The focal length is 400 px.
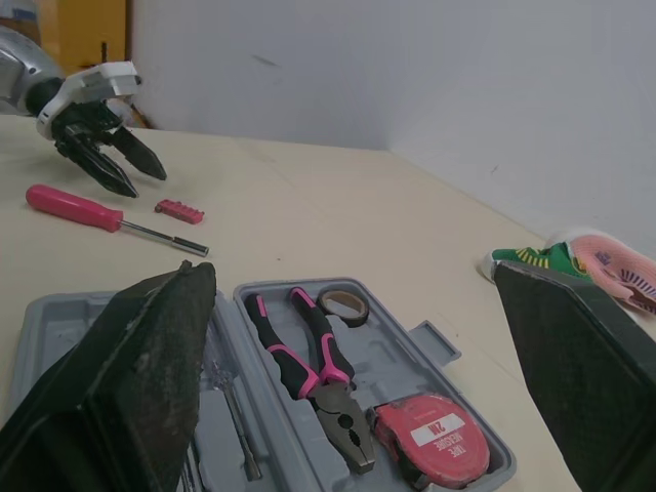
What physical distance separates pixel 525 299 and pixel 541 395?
0.019m

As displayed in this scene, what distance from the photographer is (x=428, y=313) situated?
1.248 ft

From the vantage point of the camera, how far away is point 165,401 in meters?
0.066

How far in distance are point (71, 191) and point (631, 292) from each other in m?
0.661

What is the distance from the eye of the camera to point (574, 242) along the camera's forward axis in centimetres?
53.6

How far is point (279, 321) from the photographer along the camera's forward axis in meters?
0.300

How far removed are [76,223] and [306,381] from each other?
0.883 ft

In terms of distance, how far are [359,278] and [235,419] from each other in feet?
0.704

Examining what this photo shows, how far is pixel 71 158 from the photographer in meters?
0.404

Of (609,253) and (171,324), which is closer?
(171,324)

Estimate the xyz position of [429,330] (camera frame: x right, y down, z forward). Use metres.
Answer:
(0.077, 0.063, 0.309)

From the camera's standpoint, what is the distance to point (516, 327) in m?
0.089

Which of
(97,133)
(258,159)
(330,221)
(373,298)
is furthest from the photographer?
(258,159)

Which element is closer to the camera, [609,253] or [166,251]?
[166,251]

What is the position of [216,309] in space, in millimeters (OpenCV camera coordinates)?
(-79, 43, 283)

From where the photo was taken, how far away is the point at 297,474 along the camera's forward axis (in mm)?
192

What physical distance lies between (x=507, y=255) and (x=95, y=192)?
0.463 m

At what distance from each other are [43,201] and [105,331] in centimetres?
37.9

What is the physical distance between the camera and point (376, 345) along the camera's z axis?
303 millimetres

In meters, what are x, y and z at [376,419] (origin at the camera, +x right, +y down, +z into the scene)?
(0.027, 0.101, 0.237)

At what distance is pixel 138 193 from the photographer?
17.47 inches

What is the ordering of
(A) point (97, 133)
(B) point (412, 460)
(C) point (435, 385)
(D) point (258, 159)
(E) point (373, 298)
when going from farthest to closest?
(D) point (258, 159), (A) point (97, 133), (E) point (373, 298), (C) point (435, 385), (B) point (412, 460)

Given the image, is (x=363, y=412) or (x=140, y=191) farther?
(x=140, y=191)
